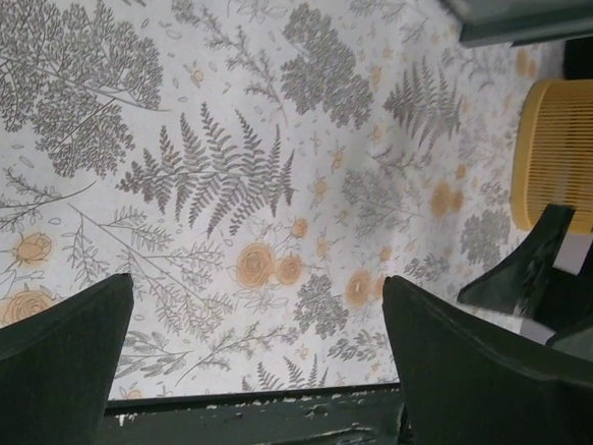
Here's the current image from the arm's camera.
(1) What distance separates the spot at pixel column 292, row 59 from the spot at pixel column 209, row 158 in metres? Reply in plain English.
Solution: Around 0.115 m.
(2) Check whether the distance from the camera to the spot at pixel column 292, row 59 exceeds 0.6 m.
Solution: Nope
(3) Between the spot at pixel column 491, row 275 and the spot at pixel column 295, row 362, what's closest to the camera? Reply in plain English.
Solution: The spot at pixel column 491, row 275, I think.
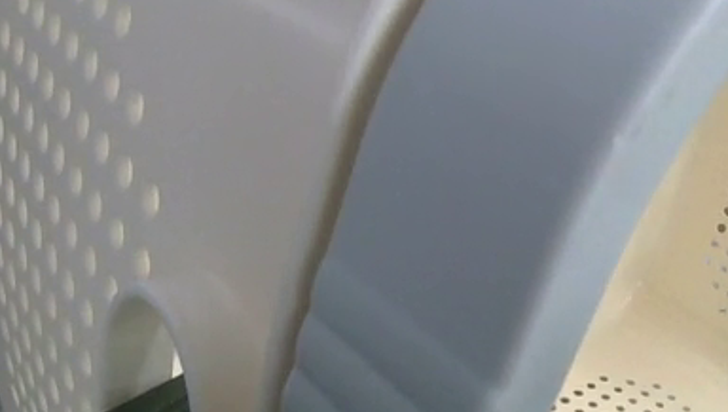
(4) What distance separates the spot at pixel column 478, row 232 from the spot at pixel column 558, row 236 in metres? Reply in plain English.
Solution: Around 0.009 m.
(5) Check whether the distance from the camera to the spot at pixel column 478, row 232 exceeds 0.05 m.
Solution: Yep
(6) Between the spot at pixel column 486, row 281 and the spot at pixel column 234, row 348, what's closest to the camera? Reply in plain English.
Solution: The spot at pixel column 486, row 281, I think.
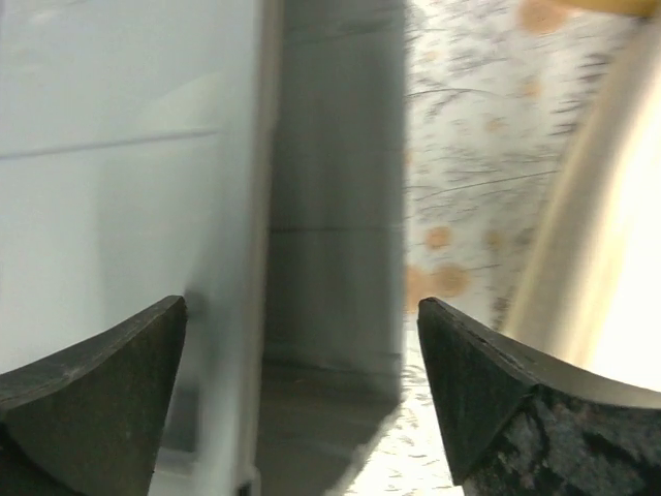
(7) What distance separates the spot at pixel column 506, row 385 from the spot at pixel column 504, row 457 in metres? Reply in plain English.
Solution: Around 0.015 m.
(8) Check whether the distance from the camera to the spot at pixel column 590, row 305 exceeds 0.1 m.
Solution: Yep
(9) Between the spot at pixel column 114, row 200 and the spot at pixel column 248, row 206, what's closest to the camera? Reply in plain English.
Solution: The spot at pixel column 248, row 206, I think.
